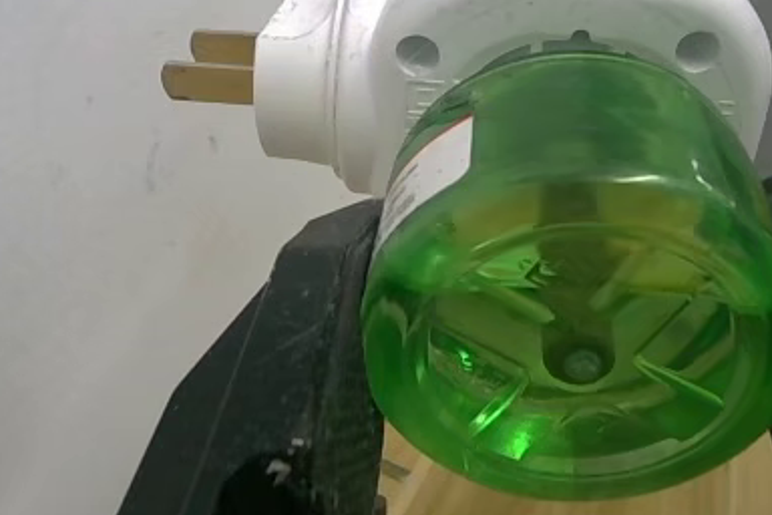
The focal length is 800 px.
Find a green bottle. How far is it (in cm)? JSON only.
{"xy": [588, 328], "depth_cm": 7.3}
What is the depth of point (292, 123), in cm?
10.3
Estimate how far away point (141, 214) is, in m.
0.235
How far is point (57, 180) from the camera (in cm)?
20.2
